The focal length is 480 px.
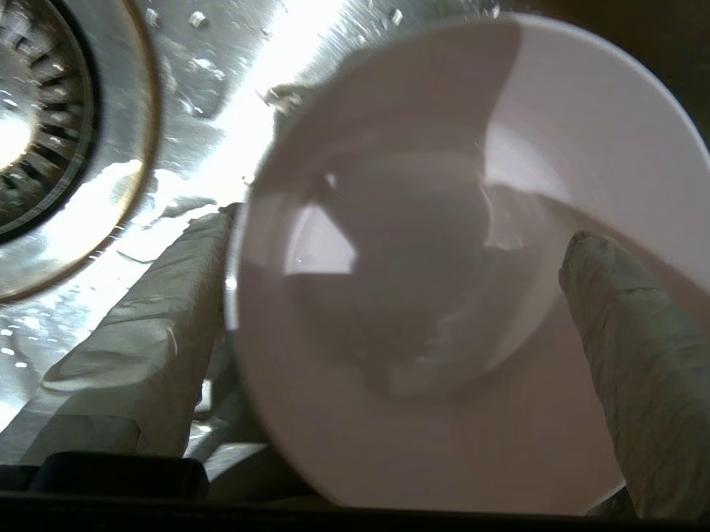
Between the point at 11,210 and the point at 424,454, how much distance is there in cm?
14.1

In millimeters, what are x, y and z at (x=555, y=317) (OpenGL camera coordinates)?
(66, -17, -157)

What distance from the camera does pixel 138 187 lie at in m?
0.144

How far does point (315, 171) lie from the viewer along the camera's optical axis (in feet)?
0.473

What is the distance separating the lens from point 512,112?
5.51 inches

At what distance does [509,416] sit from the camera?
14.8 cm

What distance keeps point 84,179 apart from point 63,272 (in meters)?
0.029

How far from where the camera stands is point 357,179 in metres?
0.149

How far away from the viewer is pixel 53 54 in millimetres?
138

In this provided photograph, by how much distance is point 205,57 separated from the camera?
0.477ft

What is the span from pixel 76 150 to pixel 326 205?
0.249ft

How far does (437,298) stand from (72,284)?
0.371 ft

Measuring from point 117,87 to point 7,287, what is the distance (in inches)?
2.66

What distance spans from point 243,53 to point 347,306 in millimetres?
84

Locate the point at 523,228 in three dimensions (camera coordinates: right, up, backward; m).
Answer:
(0.055, 0.012, -0.155)

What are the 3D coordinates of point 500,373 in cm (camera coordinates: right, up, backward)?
(4.7, -3.5, -15.6)

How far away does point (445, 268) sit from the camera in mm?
156

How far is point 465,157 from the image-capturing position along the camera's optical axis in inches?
5.96
